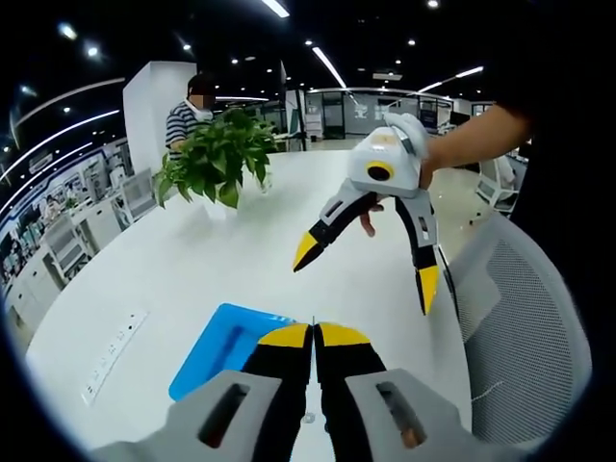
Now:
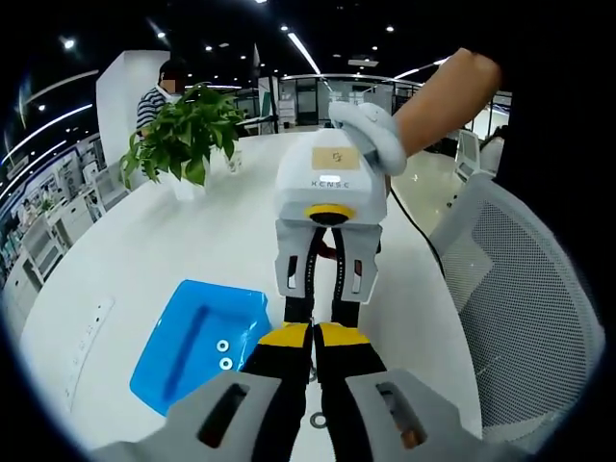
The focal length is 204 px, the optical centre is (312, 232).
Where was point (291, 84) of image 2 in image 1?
[317, 97]
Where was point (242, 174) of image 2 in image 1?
[273, 196]
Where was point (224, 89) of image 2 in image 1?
[252, 100]
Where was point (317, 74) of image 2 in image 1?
[342, 88]
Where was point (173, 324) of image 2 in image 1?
[212, 341]
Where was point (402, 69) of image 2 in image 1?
[426, 83]
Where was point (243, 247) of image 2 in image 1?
[275, 273]
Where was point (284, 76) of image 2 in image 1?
[310, 89]
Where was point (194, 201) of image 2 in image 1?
[227, 221]
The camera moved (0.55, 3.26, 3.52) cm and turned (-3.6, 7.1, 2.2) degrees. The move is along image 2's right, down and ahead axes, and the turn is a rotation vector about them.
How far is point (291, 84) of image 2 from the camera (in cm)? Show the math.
Same point in image 1: (317, 97)
Lens distortion: too large to triangulate
Estimated depth ≈ 503.5 cm
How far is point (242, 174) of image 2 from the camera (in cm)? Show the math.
Same point in image 1: (273, 196)
Lens distortion: small
With the camera's turn undone = (273, 196) rotated by (3.6, -7.1, -2.2) degrees = (244, 183)
Disparity in y = 183 - 174 = 9 px, too small to triangulate
Estimated depth ≈ 69.1 cm
